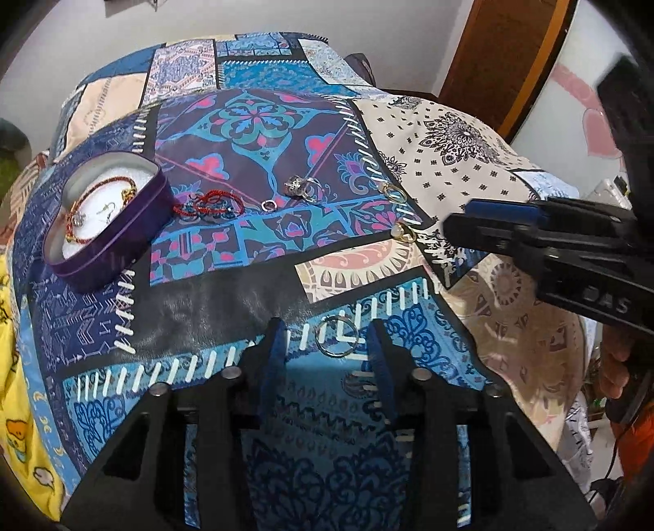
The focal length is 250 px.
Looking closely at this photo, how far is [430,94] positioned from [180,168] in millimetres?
2305

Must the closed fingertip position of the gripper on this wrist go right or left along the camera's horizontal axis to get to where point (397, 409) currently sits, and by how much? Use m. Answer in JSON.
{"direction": "right", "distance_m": 0.021}

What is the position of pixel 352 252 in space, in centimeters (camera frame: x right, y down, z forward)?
(1.5, -0.7, 15.6)

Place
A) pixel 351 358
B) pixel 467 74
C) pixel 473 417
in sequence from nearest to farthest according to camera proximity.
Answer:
pixel 473 417 < pixel 351 358 < pixel 467 74

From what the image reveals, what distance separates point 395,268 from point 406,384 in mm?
89

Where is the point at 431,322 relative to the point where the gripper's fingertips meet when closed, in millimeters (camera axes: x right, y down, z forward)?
(61, 1, 7)

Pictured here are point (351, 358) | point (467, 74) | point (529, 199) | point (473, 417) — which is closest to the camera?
point (473, 417)

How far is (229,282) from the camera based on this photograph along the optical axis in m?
0.13

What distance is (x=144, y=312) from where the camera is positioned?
106 mm

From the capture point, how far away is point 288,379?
10.7cm

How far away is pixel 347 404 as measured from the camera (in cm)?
10.2

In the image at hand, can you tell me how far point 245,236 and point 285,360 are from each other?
0.08 metres

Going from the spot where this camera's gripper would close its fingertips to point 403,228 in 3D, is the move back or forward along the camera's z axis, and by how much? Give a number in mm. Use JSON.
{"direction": "forward", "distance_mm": 46}

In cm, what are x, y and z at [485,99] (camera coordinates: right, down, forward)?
(111.9, -116.8, 123.3)

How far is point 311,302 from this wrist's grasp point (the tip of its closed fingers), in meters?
0.02

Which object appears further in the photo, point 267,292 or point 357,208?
point 357,208

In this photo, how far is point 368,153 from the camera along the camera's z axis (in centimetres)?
21.3

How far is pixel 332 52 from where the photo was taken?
51.9cm

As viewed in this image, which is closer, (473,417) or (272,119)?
(473,417)

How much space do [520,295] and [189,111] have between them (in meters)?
0.32

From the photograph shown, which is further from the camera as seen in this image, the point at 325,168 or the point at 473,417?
the point at 325,168

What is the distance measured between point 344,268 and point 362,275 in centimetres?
1.1

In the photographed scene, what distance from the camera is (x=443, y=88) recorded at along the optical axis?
1540mm

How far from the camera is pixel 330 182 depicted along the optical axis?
0.19 metres

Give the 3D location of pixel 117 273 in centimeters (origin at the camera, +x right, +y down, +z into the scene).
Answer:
(-12.9, 0.6, 11.4)

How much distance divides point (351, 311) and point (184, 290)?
0.299 feet

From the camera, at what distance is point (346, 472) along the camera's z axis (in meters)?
0.08
